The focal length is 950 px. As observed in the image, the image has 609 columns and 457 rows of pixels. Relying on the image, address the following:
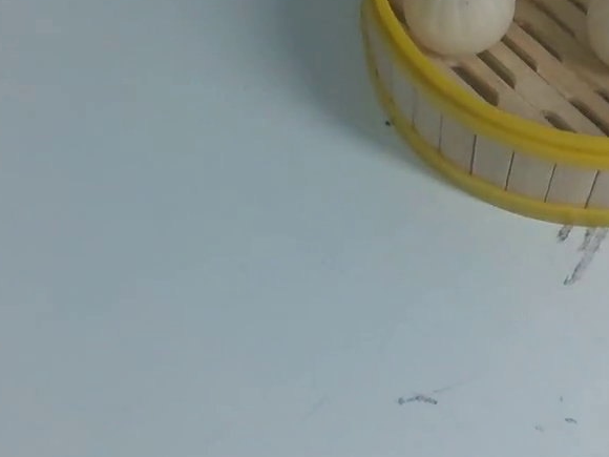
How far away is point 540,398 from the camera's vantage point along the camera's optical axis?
39.7 cm

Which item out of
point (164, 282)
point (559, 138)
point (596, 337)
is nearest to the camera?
point (559, 138)

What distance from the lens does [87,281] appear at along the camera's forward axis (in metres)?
0.45

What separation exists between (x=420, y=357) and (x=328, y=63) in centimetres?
16.6

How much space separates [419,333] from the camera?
1.361ft

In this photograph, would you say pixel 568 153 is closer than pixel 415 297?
Yes

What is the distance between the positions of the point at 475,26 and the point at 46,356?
238 millimetres

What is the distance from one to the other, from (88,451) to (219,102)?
0.594 ft

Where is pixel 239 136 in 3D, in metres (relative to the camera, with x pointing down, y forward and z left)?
(-0.046, 0.474, 0.032)

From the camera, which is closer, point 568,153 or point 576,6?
point 568,153

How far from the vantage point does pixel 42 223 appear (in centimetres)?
46.3

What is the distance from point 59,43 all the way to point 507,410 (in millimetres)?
302

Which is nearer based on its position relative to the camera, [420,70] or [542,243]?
[420,70]

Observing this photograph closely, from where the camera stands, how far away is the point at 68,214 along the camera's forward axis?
0.46 meters

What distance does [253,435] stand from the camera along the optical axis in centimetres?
40.3

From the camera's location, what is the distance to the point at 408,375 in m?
0.41

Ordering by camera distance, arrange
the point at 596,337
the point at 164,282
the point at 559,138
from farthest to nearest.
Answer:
the point at 164,282, the point at 596,337, the point at 559,138

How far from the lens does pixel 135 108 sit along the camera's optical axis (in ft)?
1.60

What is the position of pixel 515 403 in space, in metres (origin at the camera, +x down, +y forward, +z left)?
(0.073, 0.397, -0.088)

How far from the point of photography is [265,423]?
40.5cm

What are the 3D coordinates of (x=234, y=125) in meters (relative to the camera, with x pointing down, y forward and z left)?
(-0.052, 0.477, 0.035)

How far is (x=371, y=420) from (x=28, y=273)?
0.17 m

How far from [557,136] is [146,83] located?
0.730 ft
